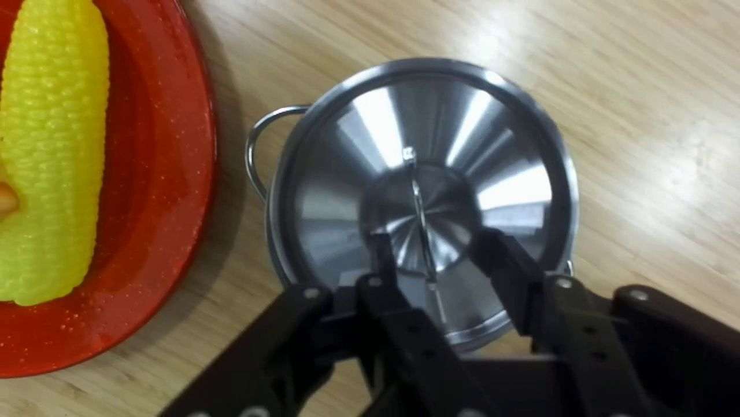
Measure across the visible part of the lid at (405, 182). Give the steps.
Real span ≈ 12.2 cm
Edges: (290, 137), (571, 247)
Span in the image = √((571 − 290)² + (247 − 137)²) = 302 px
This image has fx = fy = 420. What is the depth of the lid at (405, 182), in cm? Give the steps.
Depth = focal length × real span / span in the image = 420 × 12.2 / 302 = 17.0 cm
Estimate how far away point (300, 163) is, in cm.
17.1
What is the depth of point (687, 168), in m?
0.214
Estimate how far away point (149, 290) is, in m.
0.221
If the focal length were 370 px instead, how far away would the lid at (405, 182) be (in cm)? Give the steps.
Depth = focal length × real span / span in the image = 370 × 12.2 / 302 = 14.9 cm
